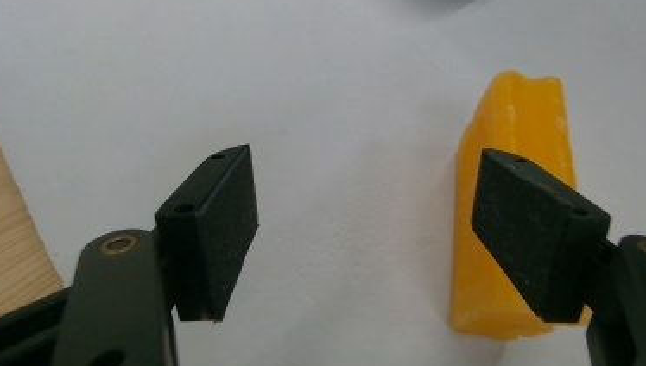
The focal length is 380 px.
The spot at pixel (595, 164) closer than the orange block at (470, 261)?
No.

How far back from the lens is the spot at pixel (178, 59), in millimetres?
It's 260 millimetres away.

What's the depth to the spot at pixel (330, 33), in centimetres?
About 27 centimetres.

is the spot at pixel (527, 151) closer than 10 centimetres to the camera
No.

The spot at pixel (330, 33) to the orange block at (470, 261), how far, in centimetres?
About 19 centimetres.

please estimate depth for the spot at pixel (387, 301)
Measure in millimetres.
I'd say 184 millimetres.

